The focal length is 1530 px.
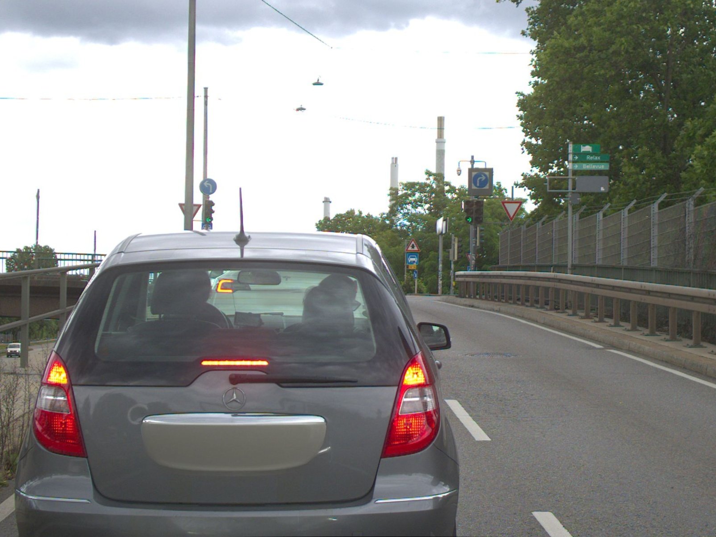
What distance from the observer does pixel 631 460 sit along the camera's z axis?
11.0m

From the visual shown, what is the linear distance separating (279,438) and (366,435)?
0.33 meters

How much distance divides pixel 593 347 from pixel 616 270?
7.66 metres

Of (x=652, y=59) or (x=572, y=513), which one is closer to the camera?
(x=572, y=513)

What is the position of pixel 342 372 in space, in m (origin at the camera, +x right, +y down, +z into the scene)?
(-0.06, 0.42, 6.20)

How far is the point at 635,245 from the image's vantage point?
29.9m

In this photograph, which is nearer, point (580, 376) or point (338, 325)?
point (338, 325)

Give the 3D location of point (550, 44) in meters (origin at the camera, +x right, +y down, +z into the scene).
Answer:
(5.47, -6.33, 43.56)

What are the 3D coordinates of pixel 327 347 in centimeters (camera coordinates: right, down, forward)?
(-12, 30, 595)

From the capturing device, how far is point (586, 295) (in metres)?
30.2

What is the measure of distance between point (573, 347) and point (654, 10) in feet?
44.1

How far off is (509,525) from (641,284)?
1675 cm

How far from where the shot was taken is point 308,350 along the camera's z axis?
20.4ft

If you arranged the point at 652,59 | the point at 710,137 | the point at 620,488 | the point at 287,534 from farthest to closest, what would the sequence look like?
the point at 652,59 → the point at 710,137 → the point at 620,488 → the point at 287,534

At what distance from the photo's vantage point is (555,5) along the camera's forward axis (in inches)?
1744

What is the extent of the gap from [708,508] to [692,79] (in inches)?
1160

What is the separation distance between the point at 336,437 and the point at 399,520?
0.39 m

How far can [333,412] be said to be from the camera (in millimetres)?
5735

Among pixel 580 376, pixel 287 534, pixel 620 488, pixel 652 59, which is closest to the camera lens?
pixel 287 534

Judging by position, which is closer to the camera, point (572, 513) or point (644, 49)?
point (572, 513)

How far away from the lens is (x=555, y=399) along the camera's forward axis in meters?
15.2

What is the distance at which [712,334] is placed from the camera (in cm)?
2091

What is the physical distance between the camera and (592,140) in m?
40.6
